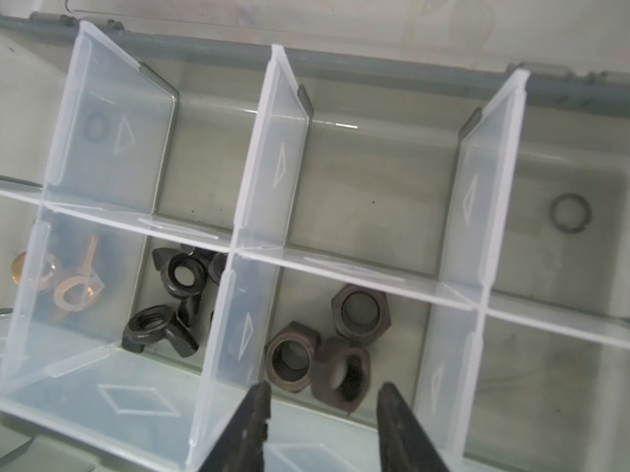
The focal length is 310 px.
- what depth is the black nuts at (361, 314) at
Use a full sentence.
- Looking through the camera, the black nuts at (361, 314) are about 13.6 centimetres away.
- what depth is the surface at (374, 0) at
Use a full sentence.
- Looking through the camera, the surface at (374, 0) is about 14.5 centimetres away.
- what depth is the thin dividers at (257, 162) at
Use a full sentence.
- Looking through the camera, the thin dividers at (257, 162) are about 9.9 centimetres away.
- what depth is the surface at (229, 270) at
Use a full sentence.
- Looking through the camera, the surface at (229, 270) is about 9.6 centimetres away.
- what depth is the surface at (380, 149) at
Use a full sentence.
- Looking through the camera, the surface at (380, 149) is about 14.4 centimetres away.
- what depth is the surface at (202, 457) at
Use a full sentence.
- Looking through the camera, the surface at (202, 457) is about 9.9 centimetres away.
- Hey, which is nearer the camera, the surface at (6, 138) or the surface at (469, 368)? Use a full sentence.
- Of the surface at (6, 138) and the surface at (469, 368), the one in front from the camera's view is the surface at (469, 368).
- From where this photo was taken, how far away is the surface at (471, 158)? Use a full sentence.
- The camera sees the surface at (471, 158) at a depth of 11.6 centimetres.
